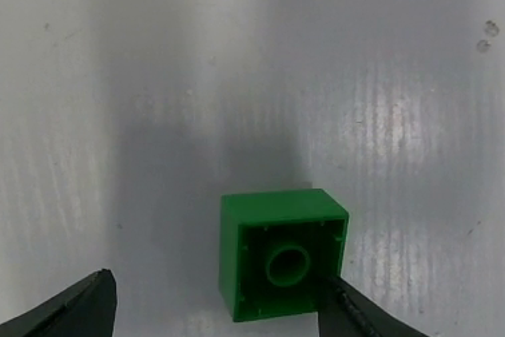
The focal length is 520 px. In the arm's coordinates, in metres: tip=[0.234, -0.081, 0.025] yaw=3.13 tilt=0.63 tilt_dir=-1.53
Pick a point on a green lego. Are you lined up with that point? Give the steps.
Green lego: pixel (281, 237)
Going straight down, the gripper lands at: (218, 270)
Offset right in the picture ≈ 0.019 m
Offset up in the picture ≈ 0.014 m
Picture right, in the arm's axes = (cos(yaw), sin(yaw)) = (cos(3.13), sin(3.13)) = (-1.000, 0.012)
Picture up, in the arm's axes = (-sin(yaw), cos(yaw)) = (-0.012, -1.000)
Move = offset right × picture right + offset up × picture up = 0.019 × (-1.000, 0.012) + 0.014 × (-0.012, -1.000) = (-0.019, -0.014) m
Goal = tip + move = (0.234, -0.081) + (-0.019, -0.014) = (0.215, -0.095) m
Length of the move = √((-0.019)² + (-0.014)²) = 0.024 m
Lined up (within 0.02 m)? 0.024 ≥ 0.02, so no
